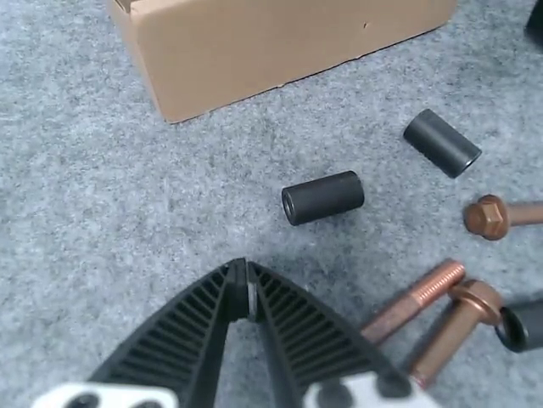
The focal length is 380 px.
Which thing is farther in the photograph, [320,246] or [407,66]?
[407,66]

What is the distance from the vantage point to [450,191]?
191mm

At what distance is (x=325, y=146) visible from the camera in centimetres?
20.1

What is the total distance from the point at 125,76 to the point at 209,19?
3.22 inches

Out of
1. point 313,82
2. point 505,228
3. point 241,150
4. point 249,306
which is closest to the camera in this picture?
point 249,306

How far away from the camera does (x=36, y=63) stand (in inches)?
8.63

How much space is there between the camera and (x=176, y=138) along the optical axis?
20.0 cm

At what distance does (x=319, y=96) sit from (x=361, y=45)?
0.126ft

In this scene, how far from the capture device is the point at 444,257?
0.18m

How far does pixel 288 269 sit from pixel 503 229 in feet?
0.31

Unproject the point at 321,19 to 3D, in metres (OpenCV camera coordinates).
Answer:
(0.025, -0.090, 0.189)

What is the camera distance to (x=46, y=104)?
0.21 meters

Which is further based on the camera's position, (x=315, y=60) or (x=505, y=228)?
(x=315, y=60)

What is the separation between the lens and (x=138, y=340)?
0.294 feet

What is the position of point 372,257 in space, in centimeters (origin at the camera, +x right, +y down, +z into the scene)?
(4.7, 2.4, 17.5)

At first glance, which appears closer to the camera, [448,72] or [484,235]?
[484,235]

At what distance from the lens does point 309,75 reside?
0.722ft

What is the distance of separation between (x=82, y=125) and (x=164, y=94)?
0.05 meters

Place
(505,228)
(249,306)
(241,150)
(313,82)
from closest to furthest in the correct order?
(249,306) → (505,228) → (241,150) → (313,82)

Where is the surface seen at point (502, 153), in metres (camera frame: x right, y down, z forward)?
(0.122, -0.027, 0.202)

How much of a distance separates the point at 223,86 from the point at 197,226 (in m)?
0.07

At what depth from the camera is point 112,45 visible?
0.23m

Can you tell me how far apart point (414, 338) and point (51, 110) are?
0.693 ft
